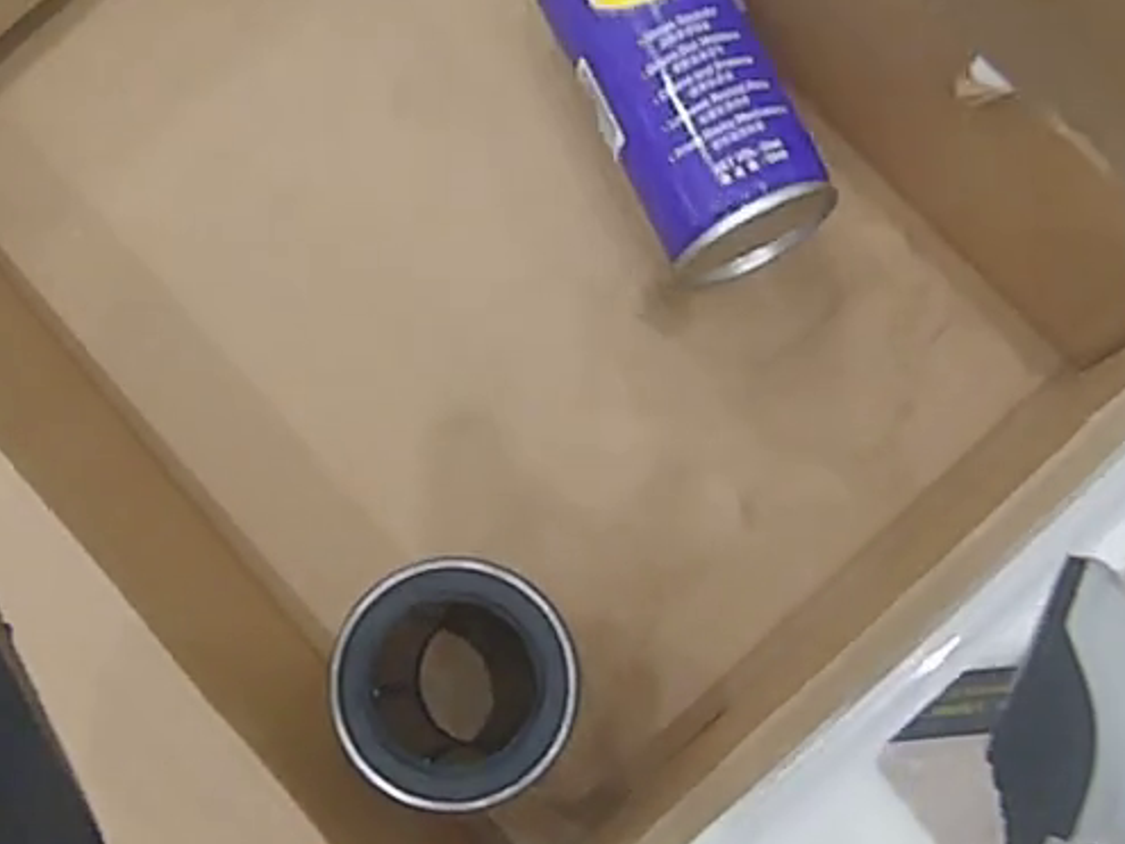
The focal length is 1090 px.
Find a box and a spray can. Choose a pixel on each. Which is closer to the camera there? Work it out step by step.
Box: at (103, 146), depth: about 31.8 cm
Spray can: at (710, 137), depth: about 25.7 cm
Compare the depths: 25.7 < 31.8
Answer: spray can
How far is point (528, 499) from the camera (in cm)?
29.3
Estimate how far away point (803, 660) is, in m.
0.238
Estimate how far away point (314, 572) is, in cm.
29.6
